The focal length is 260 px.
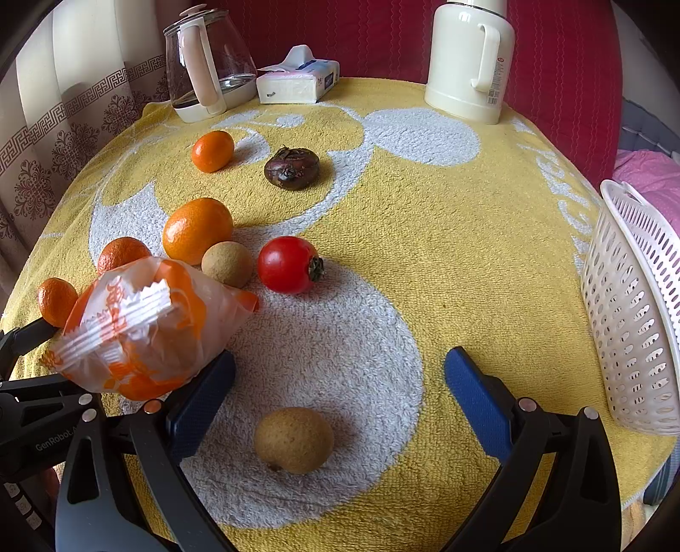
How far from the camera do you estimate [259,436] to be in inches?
3.03

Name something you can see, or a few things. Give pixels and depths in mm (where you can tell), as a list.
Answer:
- brown fruit (294, 440): 73 mm
- tissue pack (297, 81): 279 mm
- glass kettle (204, 63)
- white slotted basket (638, 305)
- cream thermos (467, 59)
- wrapped orange packet (144, 330): 69 mm

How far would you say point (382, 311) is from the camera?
125mm

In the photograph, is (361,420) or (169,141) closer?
(361,420)

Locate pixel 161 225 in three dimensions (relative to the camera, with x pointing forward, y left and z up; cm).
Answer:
(17.1, 13.9, 4.2)

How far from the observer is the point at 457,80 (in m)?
0.25

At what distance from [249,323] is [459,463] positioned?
11.7cm

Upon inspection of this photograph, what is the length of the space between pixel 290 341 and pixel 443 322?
0.07 meters

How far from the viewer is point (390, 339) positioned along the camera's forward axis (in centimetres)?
11.7

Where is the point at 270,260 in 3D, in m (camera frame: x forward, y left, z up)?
(0.117, 0.030, 0.008)

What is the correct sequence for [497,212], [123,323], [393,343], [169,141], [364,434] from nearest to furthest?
[123,323] < [364,434] < [393,343] < [497,212] < [169,141]

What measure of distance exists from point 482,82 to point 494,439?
358 mm

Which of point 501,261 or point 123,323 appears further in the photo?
point 501,261

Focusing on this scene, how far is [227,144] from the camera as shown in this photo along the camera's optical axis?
0.650ft

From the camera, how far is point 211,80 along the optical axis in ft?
0.78

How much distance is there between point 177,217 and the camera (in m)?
0.12

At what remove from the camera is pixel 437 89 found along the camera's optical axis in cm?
28.6

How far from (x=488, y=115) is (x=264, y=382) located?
414 mm
